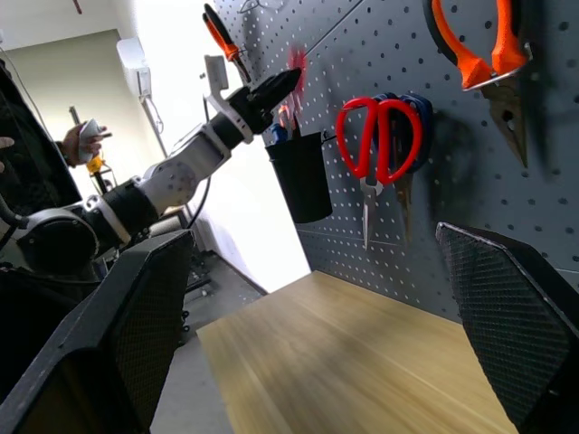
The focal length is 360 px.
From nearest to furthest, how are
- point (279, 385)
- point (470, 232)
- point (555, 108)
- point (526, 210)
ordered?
point (470, 232), point (555, 108), point (526, 210), point (279, 385)

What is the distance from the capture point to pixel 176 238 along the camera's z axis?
0.088m

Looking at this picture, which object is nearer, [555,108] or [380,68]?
[555,108]

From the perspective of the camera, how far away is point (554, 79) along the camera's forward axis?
0.788ft

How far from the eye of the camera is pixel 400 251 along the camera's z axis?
489 millimetres

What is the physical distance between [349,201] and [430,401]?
0.964 feet

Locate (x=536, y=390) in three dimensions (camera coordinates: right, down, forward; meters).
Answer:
(0.046, 0.032, 0.065)

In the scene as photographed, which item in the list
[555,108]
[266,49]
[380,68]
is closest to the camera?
[555,108]

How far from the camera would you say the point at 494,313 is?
77 millimetres

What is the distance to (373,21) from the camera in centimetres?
36.2

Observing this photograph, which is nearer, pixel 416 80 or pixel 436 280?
pixel 416 80

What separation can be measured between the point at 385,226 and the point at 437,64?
233 mm

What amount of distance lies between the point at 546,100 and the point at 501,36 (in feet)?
0.187

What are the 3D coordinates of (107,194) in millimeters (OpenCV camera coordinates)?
(-204, -25, 406)

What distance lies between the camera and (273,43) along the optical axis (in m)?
0.563

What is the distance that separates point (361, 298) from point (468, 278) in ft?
1.782

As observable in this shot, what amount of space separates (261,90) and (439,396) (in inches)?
15.90

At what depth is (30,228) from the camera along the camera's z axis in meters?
0.347

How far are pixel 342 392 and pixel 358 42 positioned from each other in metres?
0.396

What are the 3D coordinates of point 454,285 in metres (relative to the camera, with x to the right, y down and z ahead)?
(0.046, 0.019, 0.096)

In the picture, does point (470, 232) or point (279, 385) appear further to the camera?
point (279, 385)

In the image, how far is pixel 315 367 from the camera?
1.563 ft

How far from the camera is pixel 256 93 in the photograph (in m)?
0.460
